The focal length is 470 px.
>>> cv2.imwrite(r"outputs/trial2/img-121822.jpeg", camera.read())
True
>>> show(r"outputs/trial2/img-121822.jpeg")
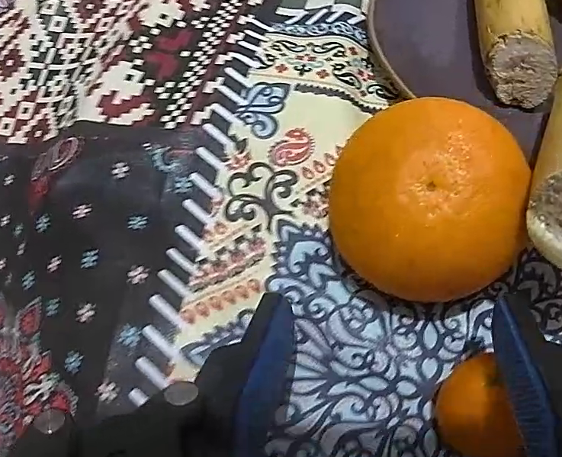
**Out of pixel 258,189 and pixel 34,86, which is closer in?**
pixel 258,189

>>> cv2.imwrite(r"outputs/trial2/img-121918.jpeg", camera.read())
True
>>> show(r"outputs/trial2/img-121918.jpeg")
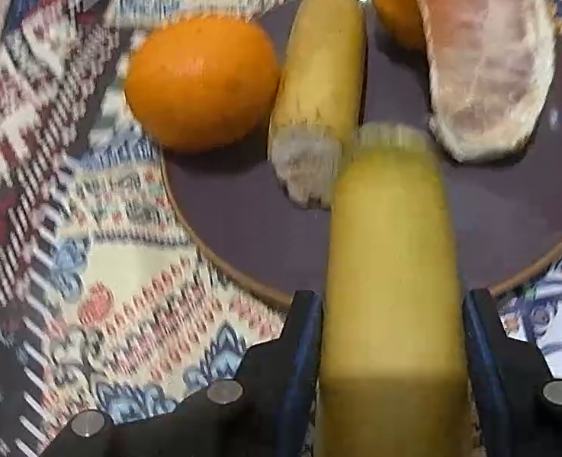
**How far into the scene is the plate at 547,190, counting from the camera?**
approximately 15.8 cm

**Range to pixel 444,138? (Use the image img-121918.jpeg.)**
approximately 17.3 cm

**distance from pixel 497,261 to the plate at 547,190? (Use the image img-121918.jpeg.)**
approximately 4.0 cm

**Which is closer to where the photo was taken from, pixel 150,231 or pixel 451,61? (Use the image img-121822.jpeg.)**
pixel 150,231

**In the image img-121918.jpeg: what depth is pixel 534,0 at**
approximately 14.3 cm

